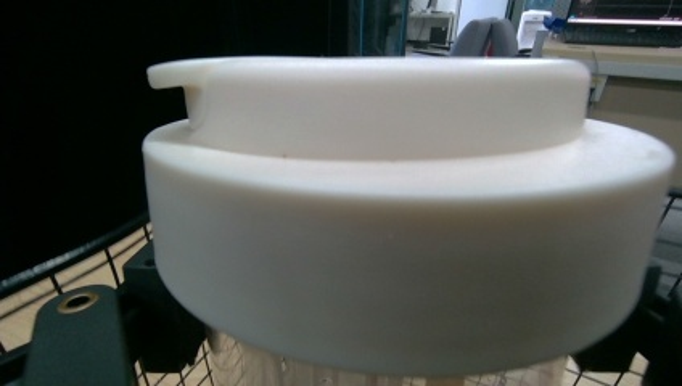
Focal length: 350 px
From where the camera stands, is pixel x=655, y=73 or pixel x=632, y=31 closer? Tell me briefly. Pixel x=655, y=73 is closer.
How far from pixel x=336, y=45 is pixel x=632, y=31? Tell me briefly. Best guess: 1.13m.
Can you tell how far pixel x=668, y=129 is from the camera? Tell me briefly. Approximately 1.09m.
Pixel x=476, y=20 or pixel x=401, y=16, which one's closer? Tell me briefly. Closer: pixel x=401, y=16
